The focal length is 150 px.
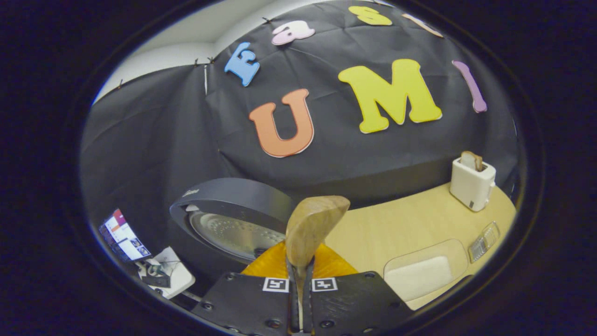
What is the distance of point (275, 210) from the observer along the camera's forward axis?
14.1 cm

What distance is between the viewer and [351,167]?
0.594 metres

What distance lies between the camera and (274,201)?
148mm

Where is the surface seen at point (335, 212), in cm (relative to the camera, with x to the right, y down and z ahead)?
(2.4, 2.0, 9.0)

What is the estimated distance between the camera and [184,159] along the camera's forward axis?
658 millimetres

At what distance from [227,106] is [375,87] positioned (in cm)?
74.4

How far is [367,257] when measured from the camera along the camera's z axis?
37.1 centimetres

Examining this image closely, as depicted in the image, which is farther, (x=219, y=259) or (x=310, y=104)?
(x=219, y=259)

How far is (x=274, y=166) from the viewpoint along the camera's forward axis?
72.8 cm

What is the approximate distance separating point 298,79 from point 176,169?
768mm

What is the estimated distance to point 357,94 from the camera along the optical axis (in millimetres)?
462

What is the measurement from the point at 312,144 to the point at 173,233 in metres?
0.904

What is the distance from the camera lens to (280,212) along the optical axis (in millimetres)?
141

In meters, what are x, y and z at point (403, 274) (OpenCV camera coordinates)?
(0.279, 0.273, 0.249)

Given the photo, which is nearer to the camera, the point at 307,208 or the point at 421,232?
the point at 307,208

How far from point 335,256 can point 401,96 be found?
62.2 centimetres

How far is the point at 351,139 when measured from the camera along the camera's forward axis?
0.551 m

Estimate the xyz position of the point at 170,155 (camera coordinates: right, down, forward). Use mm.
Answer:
(-648, -158, 574)

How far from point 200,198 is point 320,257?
0.127 m

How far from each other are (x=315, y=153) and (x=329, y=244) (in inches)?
16.23

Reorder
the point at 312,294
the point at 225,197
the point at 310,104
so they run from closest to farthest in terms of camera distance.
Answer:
the point at 312,294 → the point at 225,197 → the point at 310,104

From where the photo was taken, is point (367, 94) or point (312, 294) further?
point (367, 94)

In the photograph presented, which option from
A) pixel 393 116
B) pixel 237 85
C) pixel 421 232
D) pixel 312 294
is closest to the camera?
pixel 312 294
